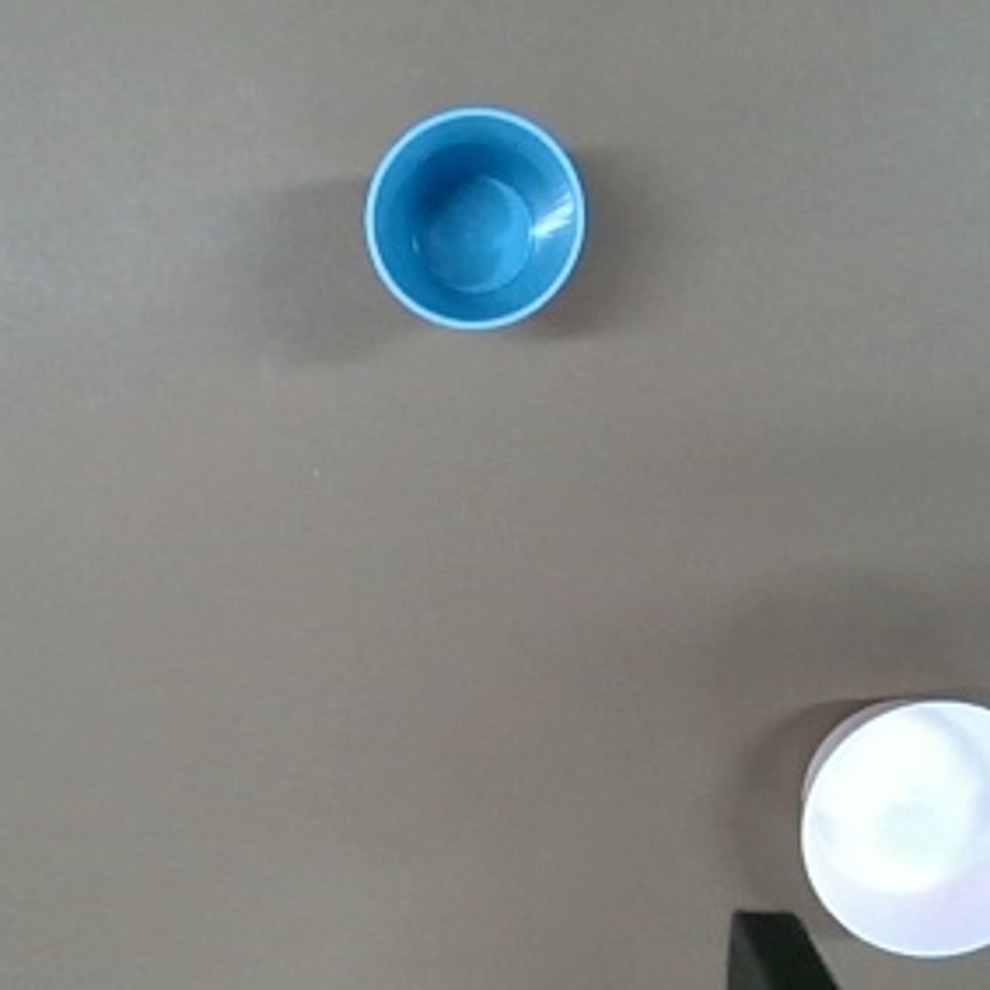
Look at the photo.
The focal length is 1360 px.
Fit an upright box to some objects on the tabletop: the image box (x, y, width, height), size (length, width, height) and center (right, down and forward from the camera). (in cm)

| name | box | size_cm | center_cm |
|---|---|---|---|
| blue cup | [364, 108, 224, 221] | [8.7, 8.2, 8.0] | [-0.8, -11.5, 57.6] |

